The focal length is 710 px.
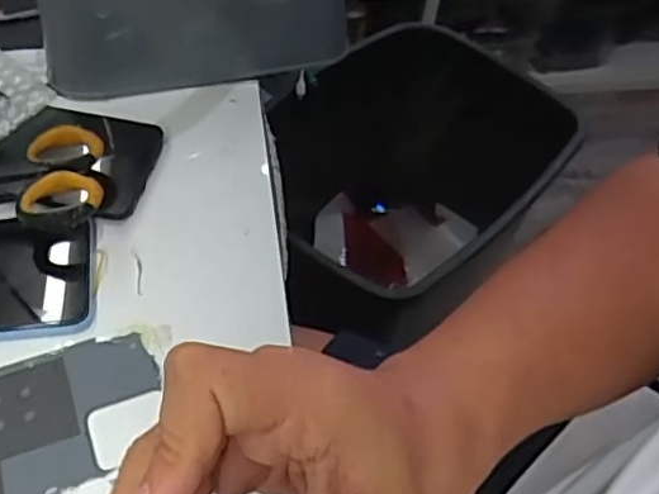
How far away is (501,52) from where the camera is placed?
1603mm

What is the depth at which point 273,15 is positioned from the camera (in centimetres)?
47.0

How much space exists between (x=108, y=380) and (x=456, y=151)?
886mm

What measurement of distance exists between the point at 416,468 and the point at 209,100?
30.5 cm

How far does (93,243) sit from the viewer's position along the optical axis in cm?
39.5

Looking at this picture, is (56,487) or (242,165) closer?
(56,487)

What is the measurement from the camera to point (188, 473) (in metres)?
0.200

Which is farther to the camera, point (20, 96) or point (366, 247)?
point (366, 247)

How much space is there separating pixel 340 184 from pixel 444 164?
0.533ft

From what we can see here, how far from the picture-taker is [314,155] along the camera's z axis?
3.579ft

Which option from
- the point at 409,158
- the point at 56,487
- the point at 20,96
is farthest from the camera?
the point at 409,158

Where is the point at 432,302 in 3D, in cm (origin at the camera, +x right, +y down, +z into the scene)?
(9.7, 5.3, 73.8)

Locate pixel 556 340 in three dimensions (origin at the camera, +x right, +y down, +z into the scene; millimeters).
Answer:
(90, 37, 319)

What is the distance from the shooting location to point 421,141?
1123 mm

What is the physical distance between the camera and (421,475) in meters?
0.241

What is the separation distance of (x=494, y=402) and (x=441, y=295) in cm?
45.3

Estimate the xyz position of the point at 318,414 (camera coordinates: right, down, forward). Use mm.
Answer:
(-4, 49, 215)

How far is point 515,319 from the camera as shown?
0.324 m

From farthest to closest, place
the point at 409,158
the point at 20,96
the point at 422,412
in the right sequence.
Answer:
the point at 409,158
the point at 20,96
the point at 422,412

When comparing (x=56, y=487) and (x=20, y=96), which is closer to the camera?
(x=56, y=487)

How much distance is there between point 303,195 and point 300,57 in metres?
0.647

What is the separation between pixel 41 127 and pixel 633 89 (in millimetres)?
1595

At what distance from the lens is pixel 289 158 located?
108.5 centimetres
